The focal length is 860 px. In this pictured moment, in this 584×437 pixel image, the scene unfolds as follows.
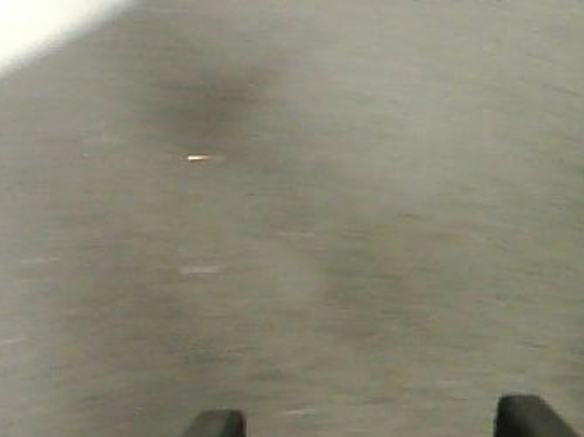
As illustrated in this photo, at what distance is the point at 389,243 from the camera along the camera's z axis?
1.284ft

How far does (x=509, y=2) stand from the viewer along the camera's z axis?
0.429 meters

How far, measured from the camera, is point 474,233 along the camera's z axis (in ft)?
1.262

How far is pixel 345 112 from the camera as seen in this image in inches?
16.55

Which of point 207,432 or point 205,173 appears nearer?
point 207,432

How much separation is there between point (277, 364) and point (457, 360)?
7.9 cm

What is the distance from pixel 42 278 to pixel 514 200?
228 mm

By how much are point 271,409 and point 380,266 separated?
0.079 metres

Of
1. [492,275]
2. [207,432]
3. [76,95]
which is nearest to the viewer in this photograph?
[207,432]

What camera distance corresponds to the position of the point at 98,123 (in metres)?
0.461

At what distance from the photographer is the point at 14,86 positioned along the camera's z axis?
0.477m

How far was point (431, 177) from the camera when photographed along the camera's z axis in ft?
1.311

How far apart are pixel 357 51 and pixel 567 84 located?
0.104 meters

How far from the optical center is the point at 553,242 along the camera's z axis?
1.232 ft

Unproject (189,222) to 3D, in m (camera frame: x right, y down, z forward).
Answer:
(-0.049, 0.002, 0.424)

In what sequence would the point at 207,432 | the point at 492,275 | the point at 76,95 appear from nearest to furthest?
the point at 207,432 < the point at 492,275 < the point at 76,95

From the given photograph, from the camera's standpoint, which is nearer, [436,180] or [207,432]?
[207,432]

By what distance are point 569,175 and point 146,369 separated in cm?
21.0

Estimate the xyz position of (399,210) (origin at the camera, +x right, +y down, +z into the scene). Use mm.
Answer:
(50, -4, 396)

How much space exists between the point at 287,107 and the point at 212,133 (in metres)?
0.041

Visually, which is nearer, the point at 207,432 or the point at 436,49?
the point at 207,432

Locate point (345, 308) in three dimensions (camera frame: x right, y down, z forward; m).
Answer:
(0.024, 0.040, 0.384)

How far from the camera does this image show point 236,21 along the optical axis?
0.462 m
